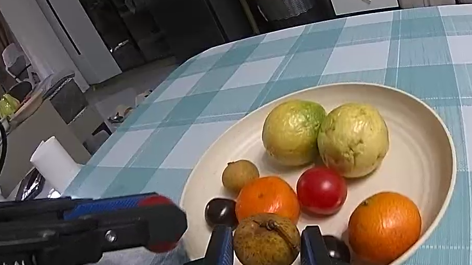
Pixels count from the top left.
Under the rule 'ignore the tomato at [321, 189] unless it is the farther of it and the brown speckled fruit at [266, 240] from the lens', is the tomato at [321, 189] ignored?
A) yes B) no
B

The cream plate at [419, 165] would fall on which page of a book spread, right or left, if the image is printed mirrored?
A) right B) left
B

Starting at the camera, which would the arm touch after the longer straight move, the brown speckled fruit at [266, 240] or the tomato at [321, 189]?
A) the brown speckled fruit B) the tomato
B

